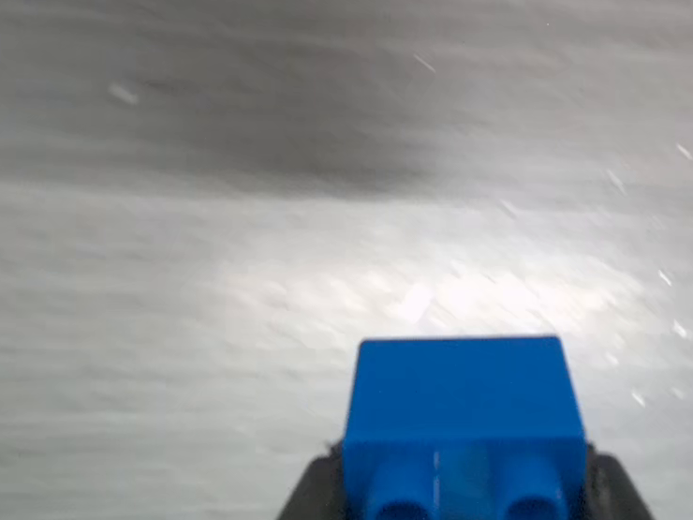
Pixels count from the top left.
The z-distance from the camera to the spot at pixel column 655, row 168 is 150 mm.
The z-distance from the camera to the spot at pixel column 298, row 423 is 172 mm.
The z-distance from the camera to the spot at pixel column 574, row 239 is 156 mm.
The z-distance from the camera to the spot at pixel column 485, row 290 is 161 mm.
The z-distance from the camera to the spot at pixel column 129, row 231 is 150 mm.
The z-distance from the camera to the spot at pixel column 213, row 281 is 155 mm.
